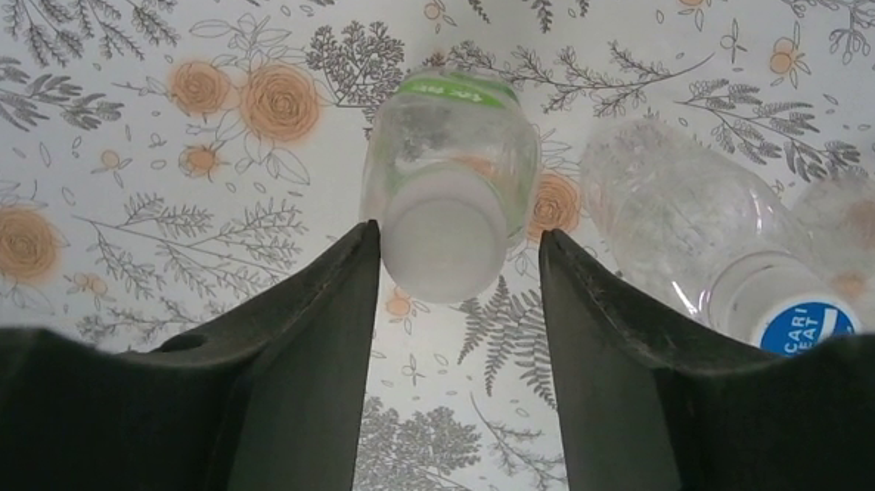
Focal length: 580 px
> need to line the fingers up with the blue cap seen at <807, 325>, which way, left or right? Tell me briefly.
Right, judging by the image.
> Current distance from fingertips to the pale cap seen at <446, 241>? Tell me briefly.
My estimate: 1 cm.
